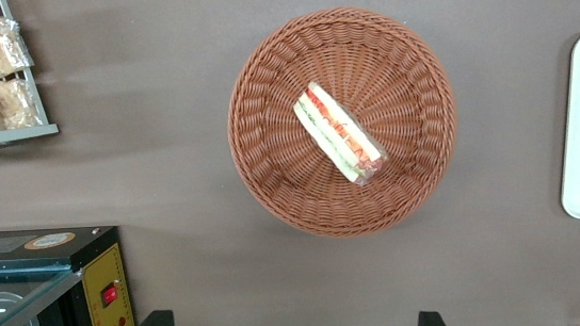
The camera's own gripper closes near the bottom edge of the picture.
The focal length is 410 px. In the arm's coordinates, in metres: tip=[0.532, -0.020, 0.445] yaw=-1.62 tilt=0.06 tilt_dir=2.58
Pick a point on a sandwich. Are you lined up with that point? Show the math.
Sandwich: at (340, 134)
Where the gripper would land: (329, 155)
Error right in the picture ≈ 0.016 m
Error up in the picture ≈ 0.038 m
Picture right, in the arm's axes = (cos(yaw), sin(yaw)) = (cos(-1.62), sin(-1.62)) = (-0.049, -0.999)
Picture up, in the arm's axes = (-sin(yaw), cos(yaw)) = (0.999, -0.049)
Move = error right × picture right + error up × picture up = 0.016 × (-0.049, -0.999) + 0.038 × (0.999, -0.049) = (0.037, -0.018) m
New position = tip + move = (0.532, -0.020) + (0.037, -0.018) = (0.569, -0.038) m
Length of the move = √(0.037² + (-0.018)²) = 0.041 m
Lined up (within 0.02 m)? 0.041 ≥ 0.02, so no
